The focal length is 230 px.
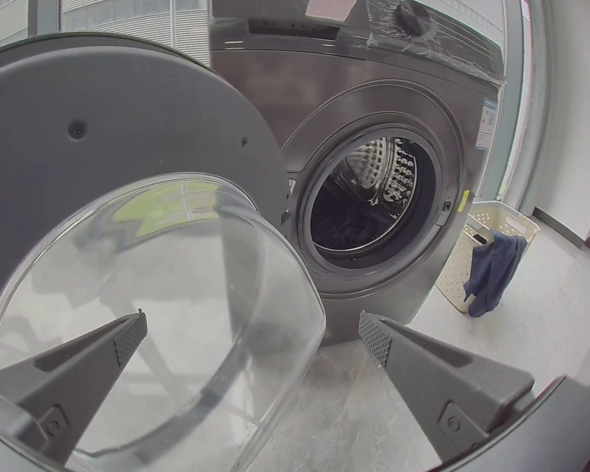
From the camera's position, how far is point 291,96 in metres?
0.27

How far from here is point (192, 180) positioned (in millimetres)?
127

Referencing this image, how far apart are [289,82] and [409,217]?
0.42 m

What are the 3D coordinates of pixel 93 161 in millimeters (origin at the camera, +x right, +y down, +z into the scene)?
(-77, -27, 63)

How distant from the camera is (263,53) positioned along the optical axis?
0.22 meters

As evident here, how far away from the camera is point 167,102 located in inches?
3.38

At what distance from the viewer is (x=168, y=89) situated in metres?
0.08

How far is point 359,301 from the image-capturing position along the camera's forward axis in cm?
56.0

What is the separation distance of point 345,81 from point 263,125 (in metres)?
0.18

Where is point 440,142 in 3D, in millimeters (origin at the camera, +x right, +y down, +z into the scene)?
(285, -165, 382)

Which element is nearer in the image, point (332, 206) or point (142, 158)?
point (142, 158)

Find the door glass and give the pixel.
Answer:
(160,323)

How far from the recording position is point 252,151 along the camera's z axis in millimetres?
178

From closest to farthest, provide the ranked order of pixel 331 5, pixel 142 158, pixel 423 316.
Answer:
pixel 142 158 < pixel 331 5 < pixel 423 316

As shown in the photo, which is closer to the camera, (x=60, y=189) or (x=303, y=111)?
(x=60, y=189)

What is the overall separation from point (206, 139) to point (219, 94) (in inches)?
1.22

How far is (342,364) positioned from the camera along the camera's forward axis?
637 mm

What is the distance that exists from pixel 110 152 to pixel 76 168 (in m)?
0.02
